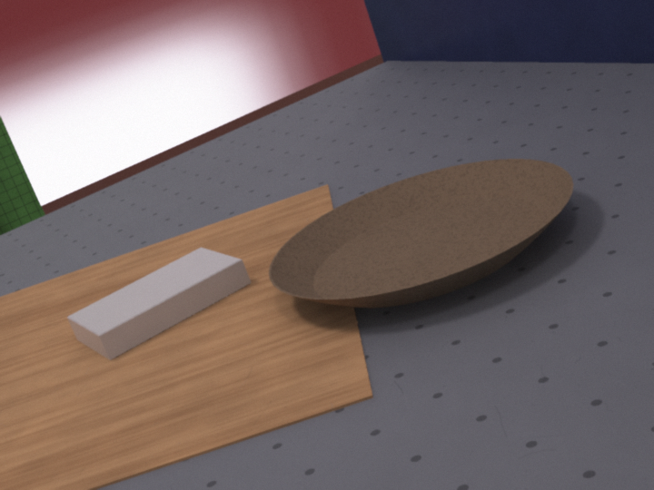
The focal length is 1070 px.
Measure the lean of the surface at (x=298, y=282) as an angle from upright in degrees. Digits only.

54

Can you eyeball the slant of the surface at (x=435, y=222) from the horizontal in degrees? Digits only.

0

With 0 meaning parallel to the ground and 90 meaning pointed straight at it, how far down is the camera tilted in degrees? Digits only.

19

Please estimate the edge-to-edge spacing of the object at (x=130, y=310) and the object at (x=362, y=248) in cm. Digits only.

3.6

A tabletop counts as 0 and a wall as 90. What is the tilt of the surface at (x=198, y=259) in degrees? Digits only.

0

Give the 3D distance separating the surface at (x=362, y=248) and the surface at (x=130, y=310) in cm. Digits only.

17.2

